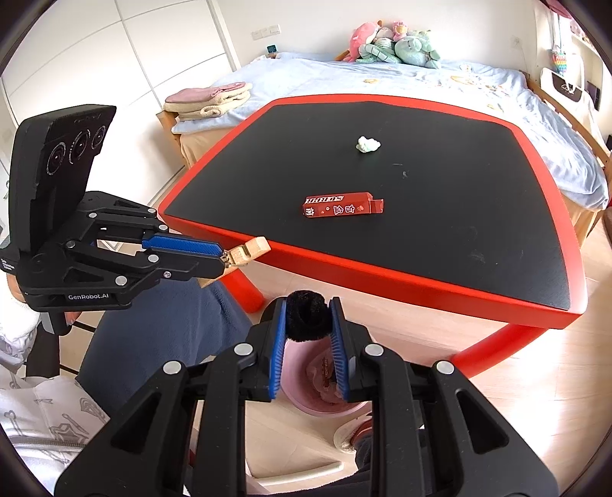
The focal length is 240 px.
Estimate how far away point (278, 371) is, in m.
0.075
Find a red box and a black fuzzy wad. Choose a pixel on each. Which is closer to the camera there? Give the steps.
Red box: pixel (340, 206), depth ≈ 27.4 cm
Black fuzzy wad: pixel (308, 312), depth ≈ 11.6 cm
Comparison: 11.6 < 27.4
Answer: black fuzzy wad
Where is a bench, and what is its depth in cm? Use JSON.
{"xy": [440, 244], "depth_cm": 22.4}
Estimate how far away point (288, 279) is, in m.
0.796
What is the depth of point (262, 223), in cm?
30.1
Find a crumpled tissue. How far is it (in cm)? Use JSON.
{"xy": [367, 144], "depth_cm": 33.8}
